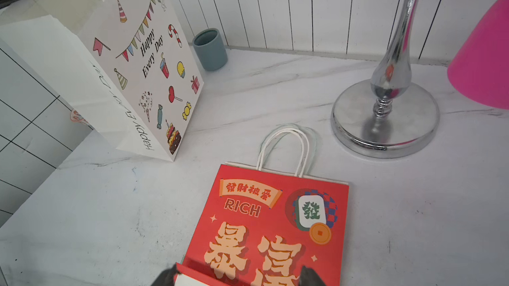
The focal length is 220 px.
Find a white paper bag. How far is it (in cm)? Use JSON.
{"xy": [96, 33], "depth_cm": 27.4}
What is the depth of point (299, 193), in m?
0.332
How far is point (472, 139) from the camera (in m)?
0.309
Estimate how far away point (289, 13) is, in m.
0.496
